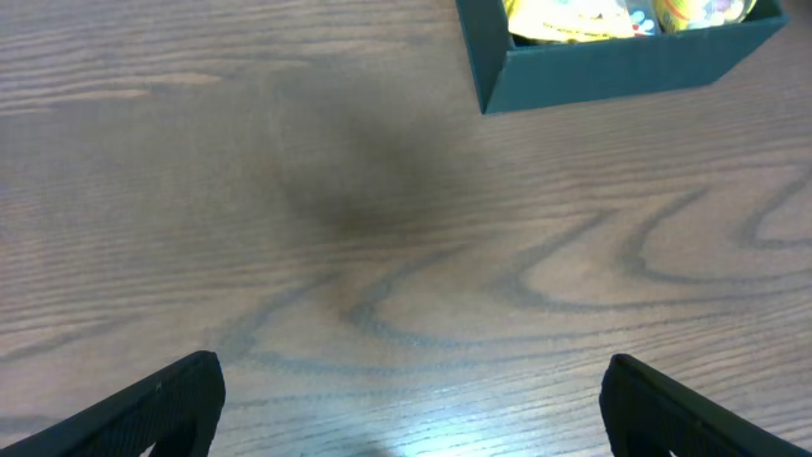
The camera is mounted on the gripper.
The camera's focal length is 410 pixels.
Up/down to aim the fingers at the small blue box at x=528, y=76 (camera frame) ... Up.
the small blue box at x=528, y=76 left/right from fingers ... Right 0.084 m.
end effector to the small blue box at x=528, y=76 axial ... 0.238 m.
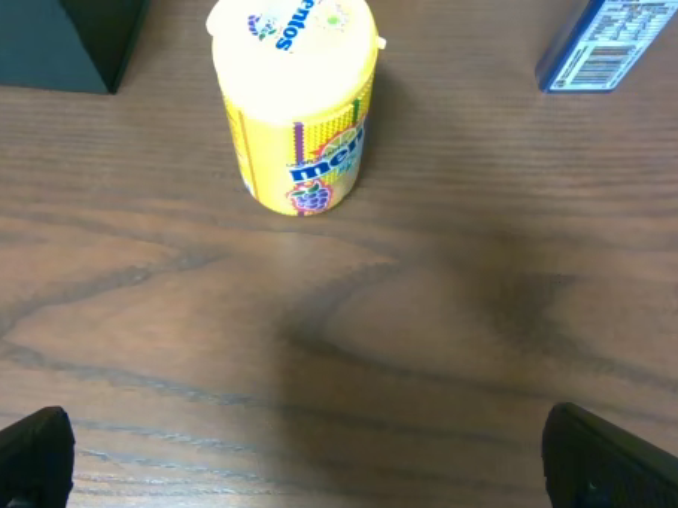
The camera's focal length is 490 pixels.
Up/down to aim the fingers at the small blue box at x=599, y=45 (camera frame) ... Up.
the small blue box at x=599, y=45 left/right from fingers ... Right 0.139 m.
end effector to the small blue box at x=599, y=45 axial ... 0.175 m.
